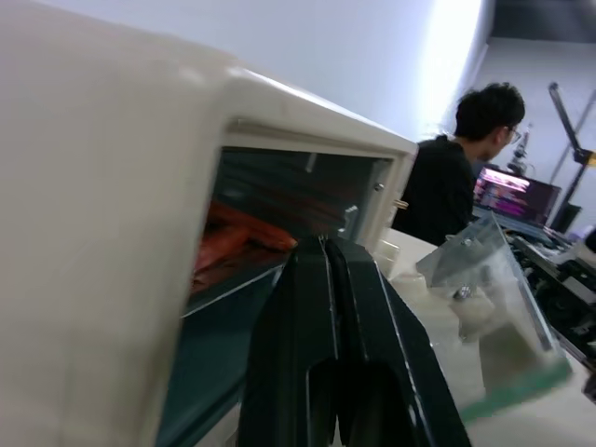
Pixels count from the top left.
What is the distance between the camera and the sausages at <233, 244>?
Answer: About 32.0 cm.
How far away from the viewer does the point at <269, 236> sit?
Answer: About 34.9 cm.
how far away is the point at <98, 253> from the sausages at <233, 244>
Answer: About 23.5 cm.
